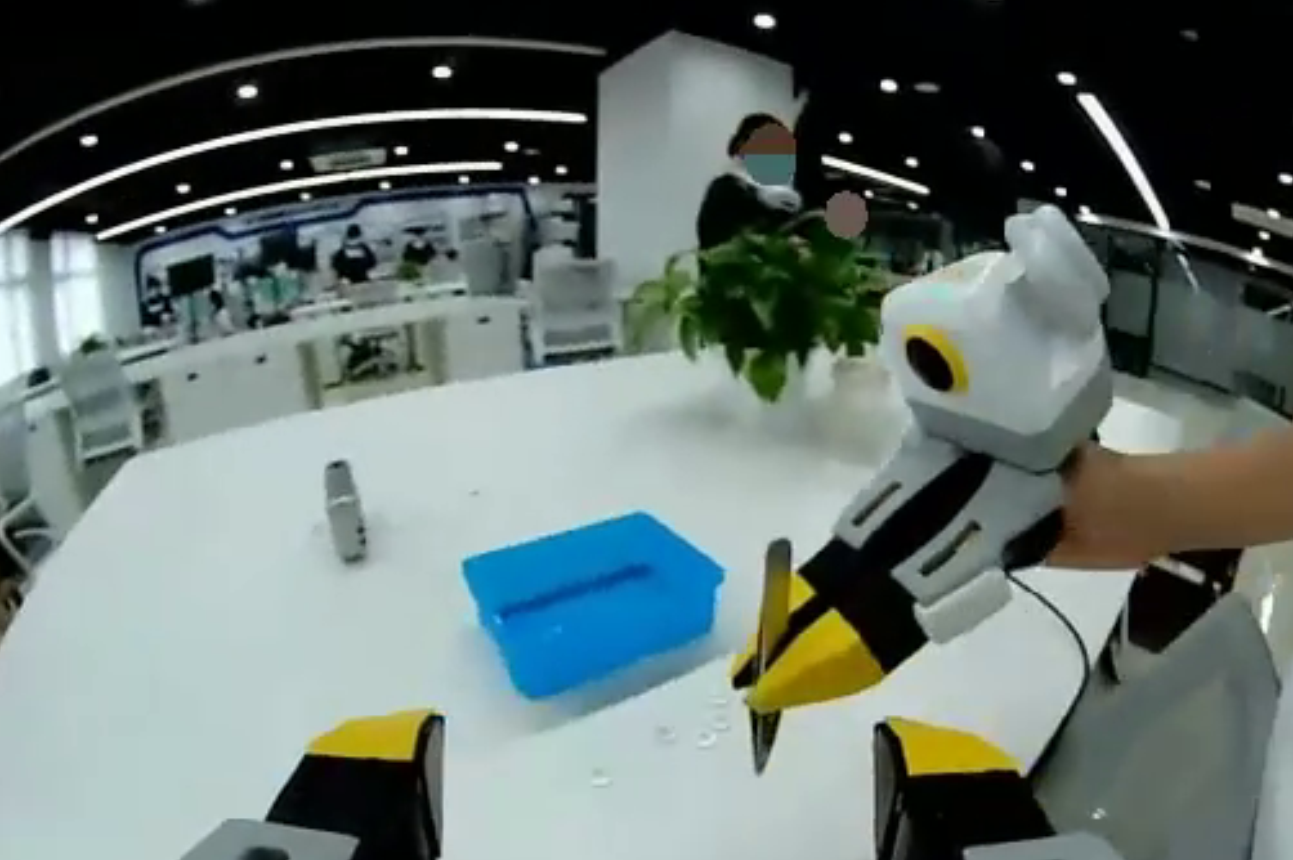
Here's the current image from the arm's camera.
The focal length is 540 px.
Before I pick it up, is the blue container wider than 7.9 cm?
yep
